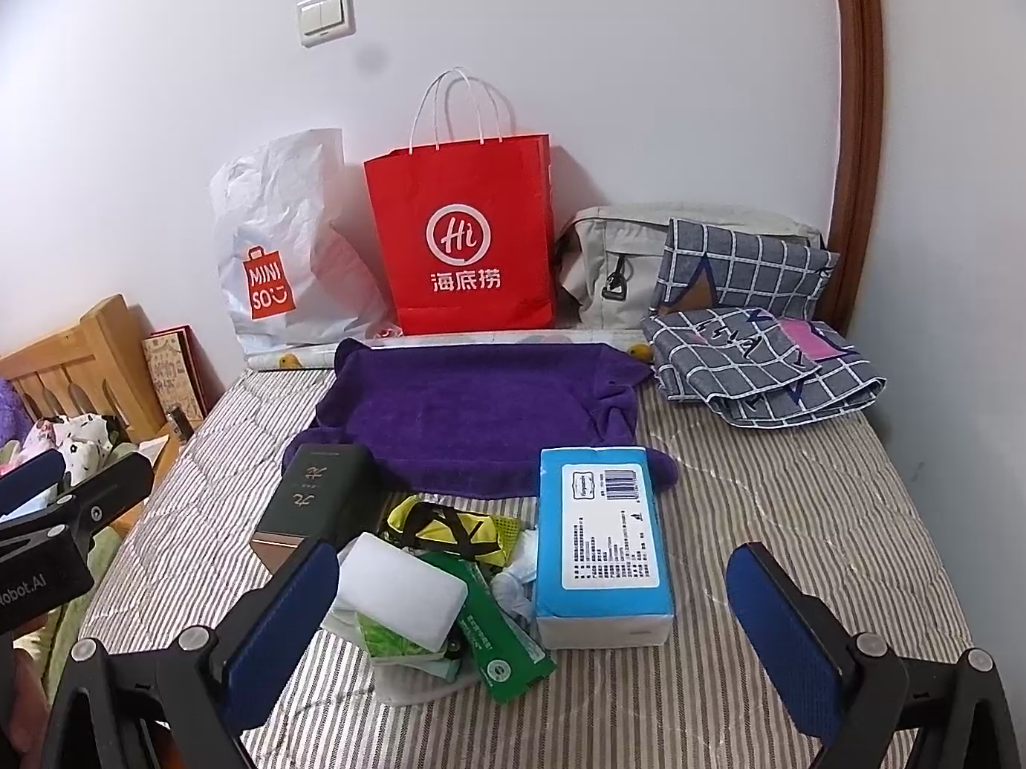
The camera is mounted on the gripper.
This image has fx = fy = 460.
Quick check: is the tissue pack more than 7.3 inches wide?
a: Yes
b: No
-> b
Which side of the image would the tissue pack move toward on its way to the white sponge, the left or the right?
a: right
b: left
-> b
The purple towel at (480, 412) is staying where it is; to get the tissue pack there, must it go farther from the camera or closer to it?
a: farther
b: closer
-> a
Seen from the camera, does the white sponge have to move closer or farther to get over to the purple towel at (480, 412)?
a: closer
b: farther
-> b
Moving the purple towel at (480, 412) toward the tissue pack: up or down, as seen in the picture?
a: down
b: up
-> a
To get the white sponge onto the purple towel at (480, 412), is the required image direction down or up?
a: up
b: down
-> a
